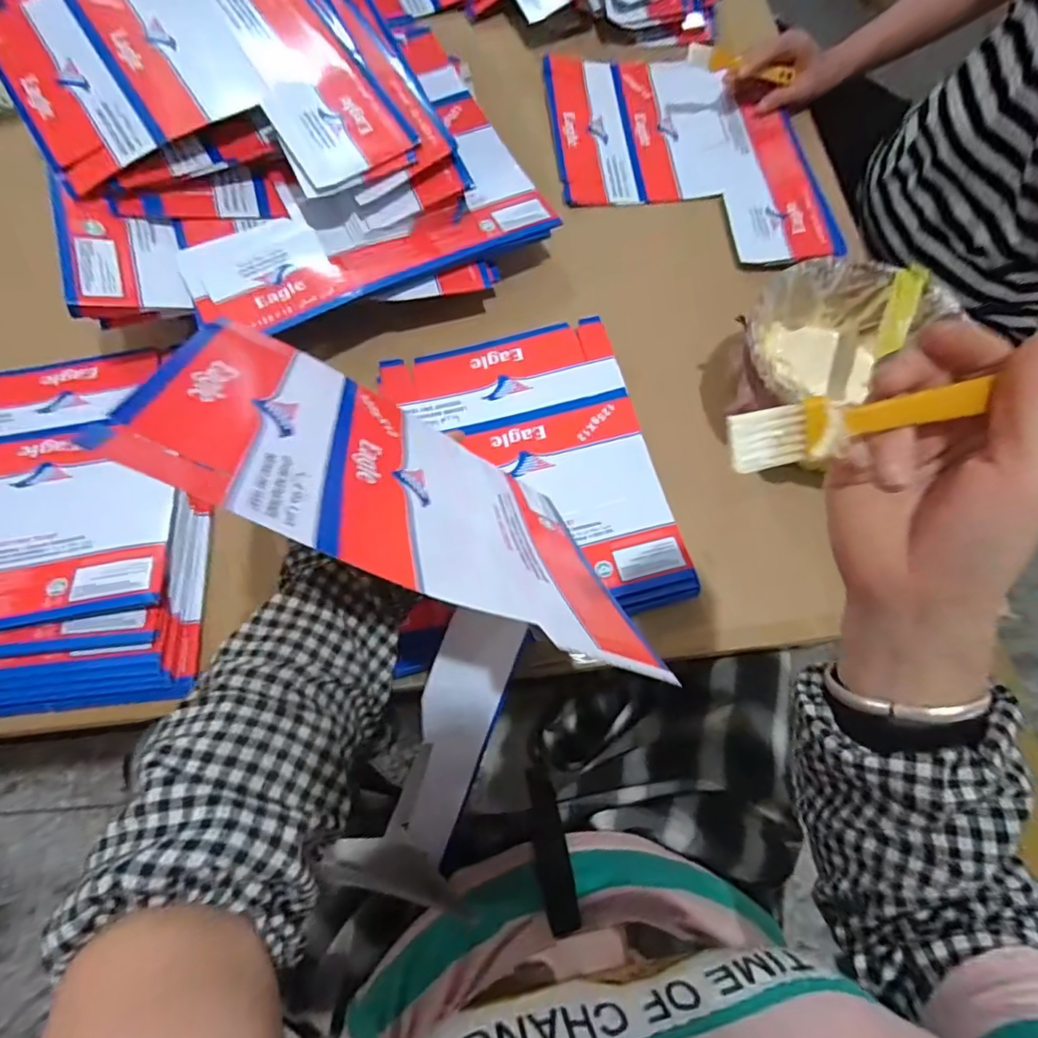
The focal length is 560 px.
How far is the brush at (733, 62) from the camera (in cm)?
66.8
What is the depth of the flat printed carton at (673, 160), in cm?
66.4
